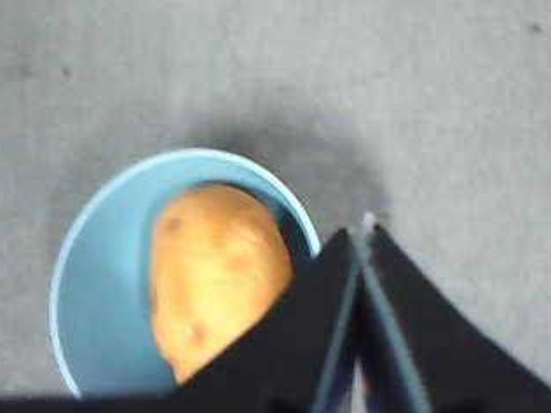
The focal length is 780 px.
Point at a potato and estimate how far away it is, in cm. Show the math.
Position in the image: (215, 272)
Edge pixels: (150, 313), (273, 215)
Span in pixels = sqrt((273 - 150)^2 + (313 - 215)^2) = 157 px
Physical span ≈ 6.4 cm
Distance from the camera = focal length * physical span / span in pixels = 780 * 6.4 / 157 = 31.8 cm
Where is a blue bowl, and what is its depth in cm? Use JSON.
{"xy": [100, 279], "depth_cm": 35.2}
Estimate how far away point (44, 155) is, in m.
0.41
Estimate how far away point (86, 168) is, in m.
0.41
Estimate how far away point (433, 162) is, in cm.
37.5
